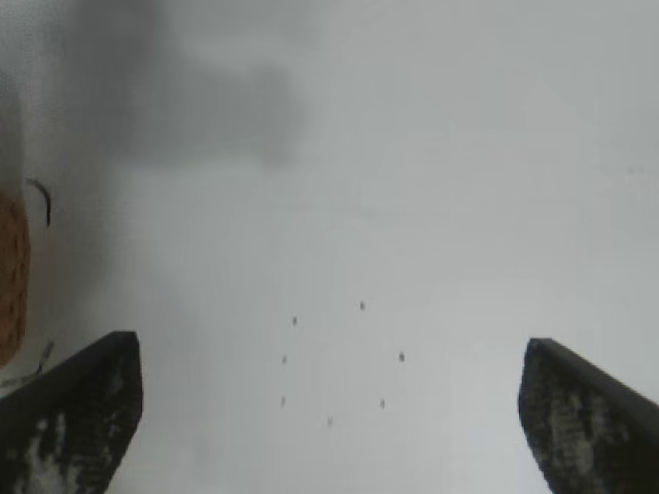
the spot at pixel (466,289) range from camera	35 centimeters
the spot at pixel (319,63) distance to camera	35 centimeters
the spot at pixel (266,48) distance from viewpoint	36 centimeters
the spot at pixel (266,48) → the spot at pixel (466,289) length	21 centimeters
